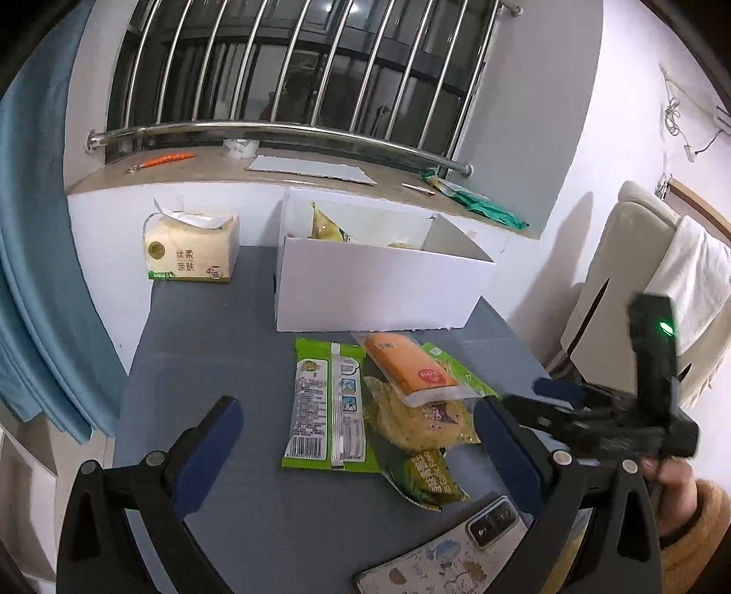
Assess if the windowsill @ (x=304, y=182) is at a larger distance from the camera than the yellow packet @ (x=421, y=421). Yes or no?
yes
Compare the depth of the orange packet @ (x=407, y=366) and the white box @ (x=379, y=292). Which is farther?
The white box is further.
please estimate depth for the tissue pack @ (x=192, y=249)
31.6 cm or so.
Say the depth of the small green pea packet @ (x=423, y=475).
Its depth is about 19.0 cm.
Please determine whether the point at (x=556, y=458) is closer to the camera than the point at (x=315, y=212). Yes or no?
yes
Need the closer of the point at (x=532, y=197) and the point at (x=226, y=267) to the camera.
The point at (x=226, y=267) is in front.
